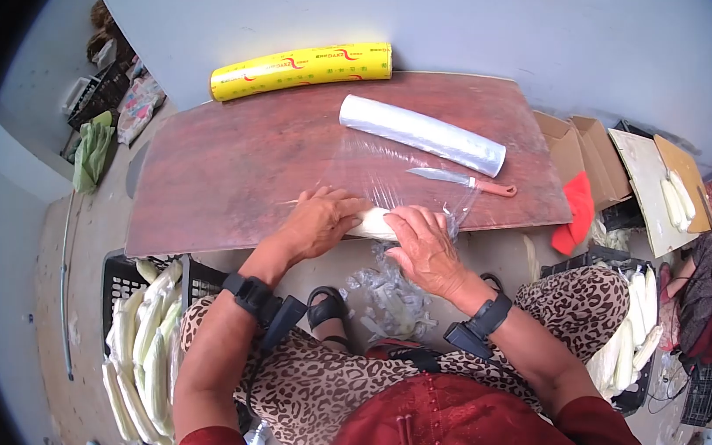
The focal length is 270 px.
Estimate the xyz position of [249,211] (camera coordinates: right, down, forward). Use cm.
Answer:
(-19.0, -2.1, 45.5)

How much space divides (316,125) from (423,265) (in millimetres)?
348

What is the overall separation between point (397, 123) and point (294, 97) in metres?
0.26

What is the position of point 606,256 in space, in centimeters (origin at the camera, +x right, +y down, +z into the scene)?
(60.4, 7.1, 43.4)

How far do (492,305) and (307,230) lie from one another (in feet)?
0.82

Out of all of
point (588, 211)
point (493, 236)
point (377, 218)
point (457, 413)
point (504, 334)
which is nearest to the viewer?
point (457, 413)

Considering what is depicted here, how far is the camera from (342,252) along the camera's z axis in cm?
71.7

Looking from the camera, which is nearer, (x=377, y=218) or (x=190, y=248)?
(x=377, y=218)

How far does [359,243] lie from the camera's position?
0.72 meters

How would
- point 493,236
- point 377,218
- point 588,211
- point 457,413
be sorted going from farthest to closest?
point 493,236, point 588,211, point 377,218, point 457,413

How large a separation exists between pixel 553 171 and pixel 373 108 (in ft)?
1.28

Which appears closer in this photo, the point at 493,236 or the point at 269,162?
the point at 269,162

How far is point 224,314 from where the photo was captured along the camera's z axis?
24.4cm

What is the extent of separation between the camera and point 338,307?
64.6cm

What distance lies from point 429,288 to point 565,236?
445 millimetres

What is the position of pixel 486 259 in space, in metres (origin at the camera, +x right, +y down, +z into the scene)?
(0.361, 0.100, 0.681)

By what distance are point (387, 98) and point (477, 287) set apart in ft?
1.34

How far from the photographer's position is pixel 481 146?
1.321 ft

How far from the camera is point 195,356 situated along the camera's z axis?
21.3 cm

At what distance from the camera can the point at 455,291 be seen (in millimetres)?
323

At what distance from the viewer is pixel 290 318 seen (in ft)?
0.99

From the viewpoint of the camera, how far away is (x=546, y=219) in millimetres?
418

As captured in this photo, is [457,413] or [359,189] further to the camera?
[359,189]
